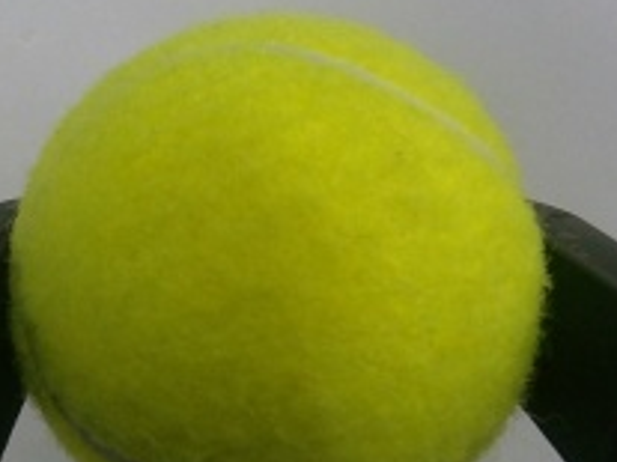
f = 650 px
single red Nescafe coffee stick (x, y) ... No single red Nescafe coffee stick in view
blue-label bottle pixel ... No blue-label bottle in this image
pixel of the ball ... (275, 272)
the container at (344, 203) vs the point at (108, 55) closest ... Not visible
